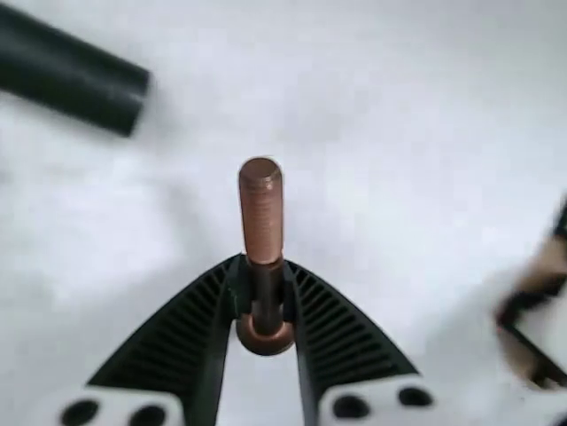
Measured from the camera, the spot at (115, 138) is 4.7 inches away.
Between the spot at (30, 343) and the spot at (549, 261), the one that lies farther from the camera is the spot at (549, 261).
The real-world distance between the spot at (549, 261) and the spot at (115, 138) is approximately 8.2 inches.
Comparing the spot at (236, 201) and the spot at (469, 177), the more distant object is the spot at (469, 177).
